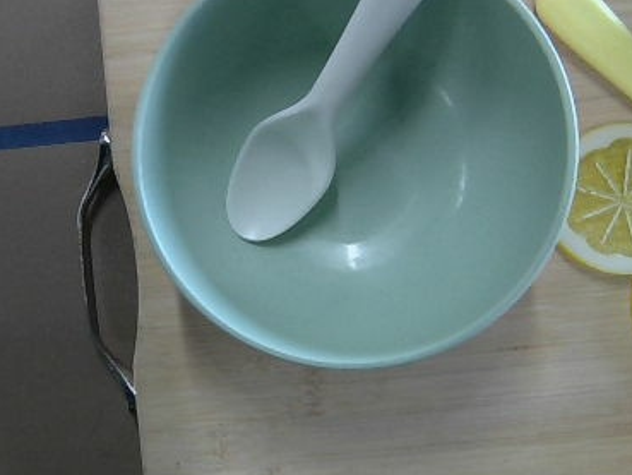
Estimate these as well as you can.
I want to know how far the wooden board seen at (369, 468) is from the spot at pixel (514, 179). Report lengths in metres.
0.129 metres.
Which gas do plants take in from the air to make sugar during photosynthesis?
Plants take in carbon dioxide.
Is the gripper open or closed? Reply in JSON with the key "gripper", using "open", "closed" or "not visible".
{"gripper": "not visible"}
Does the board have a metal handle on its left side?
Yes, there is a metal handle on the left side of the board.
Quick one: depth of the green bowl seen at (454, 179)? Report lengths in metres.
0.291 metres.
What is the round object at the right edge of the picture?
It is a slice of lemon, or something made to look like one.
